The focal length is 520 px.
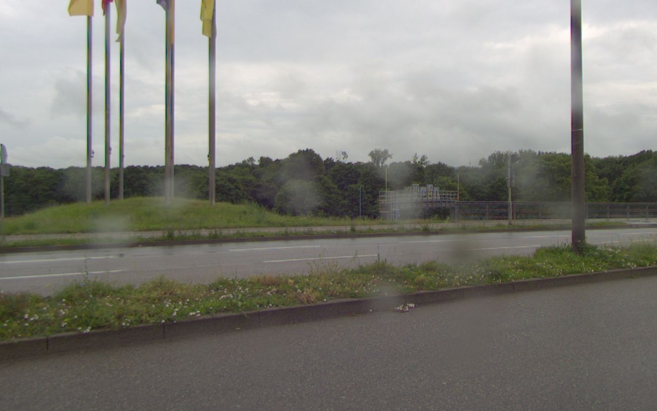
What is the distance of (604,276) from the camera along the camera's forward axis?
8531 millimetres

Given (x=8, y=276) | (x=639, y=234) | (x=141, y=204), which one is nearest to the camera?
(x=8, y=276)

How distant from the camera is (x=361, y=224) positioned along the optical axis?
21.6 meters

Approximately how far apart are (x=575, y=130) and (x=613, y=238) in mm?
2692

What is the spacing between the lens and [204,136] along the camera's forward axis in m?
36.3

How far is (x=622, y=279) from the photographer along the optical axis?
8212 millimetres

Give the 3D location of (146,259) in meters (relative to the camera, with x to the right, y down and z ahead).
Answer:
(-3.95, 1.12, 11.25)

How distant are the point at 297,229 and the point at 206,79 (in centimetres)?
2012

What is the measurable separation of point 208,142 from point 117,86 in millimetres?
7357

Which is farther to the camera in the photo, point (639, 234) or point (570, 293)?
point (639, 234)

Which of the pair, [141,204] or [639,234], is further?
[141,204]

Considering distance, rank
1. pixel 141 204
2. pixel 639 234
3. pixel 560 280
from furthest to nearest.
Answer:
1. pixel 141 204
2. pixel 639 234
3. pixel 560 280

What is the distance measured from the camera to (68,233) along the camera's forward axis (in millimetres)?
16596

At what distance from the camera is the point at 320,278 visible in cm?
666

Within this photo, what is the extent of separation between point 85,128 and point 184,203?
865cm

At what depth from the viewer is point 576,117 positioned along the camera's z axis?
31.4 feet

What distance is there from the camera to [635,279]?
831 centimetres

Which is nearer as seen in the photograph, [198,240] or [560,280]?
[560,280]

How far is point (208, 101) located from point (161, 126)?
13.1 feet

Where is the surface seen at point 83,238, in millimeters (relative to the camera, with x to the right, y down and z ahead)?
(-7818, 997, 16470)

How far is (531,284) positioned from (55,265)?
30.0 ft

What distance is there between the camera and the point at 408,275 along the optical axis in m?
7.19

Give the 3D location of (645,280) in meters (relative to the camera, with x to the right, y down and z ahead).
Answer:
(5.03, 1.14, 8.24)
